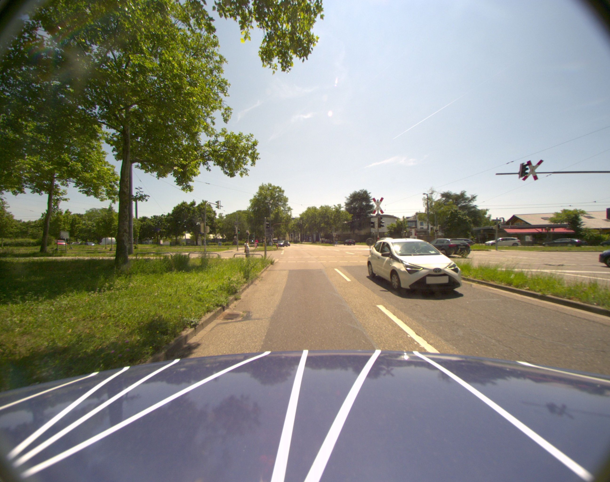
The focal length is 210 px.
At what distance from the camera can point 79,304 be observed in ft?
16.6

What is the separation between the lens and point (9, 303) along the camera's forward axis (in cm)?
510

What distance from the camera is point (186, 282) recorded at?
7.07m

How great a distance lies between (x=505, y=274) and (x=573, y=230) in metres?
57.6

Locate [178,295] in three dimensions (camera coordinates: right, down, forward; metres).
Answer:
(-3.20, 1.32, 5.38)

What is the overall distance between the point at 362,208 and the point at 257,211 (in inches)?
1300

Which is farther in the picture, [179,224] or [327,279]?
[179,224]

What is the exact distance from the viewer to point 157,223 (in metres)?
66.3

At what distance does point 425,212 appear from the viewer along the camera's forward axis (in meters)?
50.9

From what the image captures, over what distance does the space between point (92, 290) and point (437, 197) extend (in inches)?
2382

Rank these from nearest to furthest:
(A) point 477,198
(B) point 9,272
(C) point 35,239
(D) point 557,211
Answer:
1. (B) point 9,272
2. (D) point 557,211
3. (C) point 35,239
4. (A) point 477,198

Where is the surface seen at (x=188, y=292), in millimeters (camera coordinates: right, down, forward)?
(-2998, 1246, 5471)

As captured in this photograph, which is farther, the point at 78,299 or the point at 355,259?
the point at 355,259

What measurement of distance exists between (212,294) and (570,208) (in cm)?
6604

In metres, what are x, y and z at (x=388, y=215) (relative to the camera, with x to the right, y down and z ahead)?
(27.29, -9.21, 71.34)

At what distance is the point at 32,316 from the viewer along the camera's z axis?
14.1 feet

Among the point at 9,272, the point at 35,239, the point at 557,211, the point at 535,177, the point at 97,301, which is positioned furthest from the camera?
the point at 35,239

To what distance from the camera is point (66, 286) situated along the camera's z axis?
672 centimetres

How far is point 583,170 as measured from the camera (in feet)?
42.8

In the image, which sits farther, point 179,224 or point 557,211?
point 179,224

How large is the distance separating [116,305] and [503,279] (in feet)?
32.9

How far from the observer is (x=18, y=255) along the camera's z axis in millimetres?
17902

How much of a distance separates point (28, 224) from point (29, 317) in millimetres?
91420
